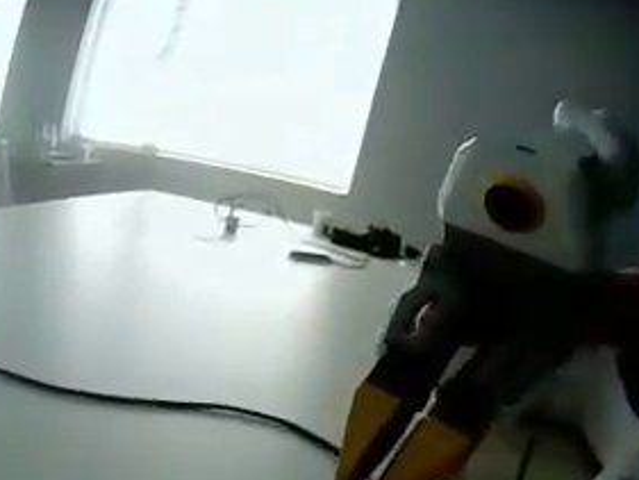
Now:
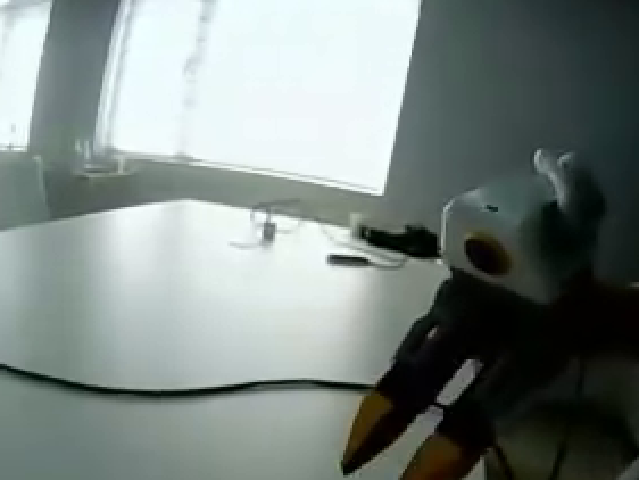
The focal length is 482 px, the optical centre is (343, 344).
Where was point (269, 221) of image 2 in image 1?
[232, 215]
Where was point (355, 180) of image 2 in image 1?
[321, 178]
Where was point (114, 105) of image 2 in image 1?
[84, 92]
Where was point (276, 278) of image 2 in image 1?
[237, 274]
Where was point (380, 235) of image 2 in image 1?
[343, 234]
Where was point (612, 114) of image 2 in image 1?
hidden
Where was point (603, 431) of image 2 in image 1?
[567, 439]
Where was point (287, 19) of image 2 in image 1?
[264, 13]
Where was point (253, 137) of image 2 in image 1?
[221, 131]
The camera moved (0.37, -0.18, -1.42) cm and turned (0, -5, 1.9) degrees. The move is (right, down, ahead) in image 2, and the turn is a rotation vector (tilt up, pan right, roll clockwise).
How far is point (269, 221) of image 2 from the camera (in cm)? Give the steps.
In image 1: (232, 215)
Lens distortion: small
Without the rotation = (232, 215) rotated by (0, 5, -1.9) degrees = (271, 220)
Parallax in x = 271 − 269 = 2 px, too small to triangulate
Depth by eye ≈ 150.8 cm
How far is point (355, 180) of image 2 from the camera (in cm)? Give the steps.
In image 1: (321, 178)
Lens distortion: too large to triangulate
Depth by eye ≈ 228.1 cm
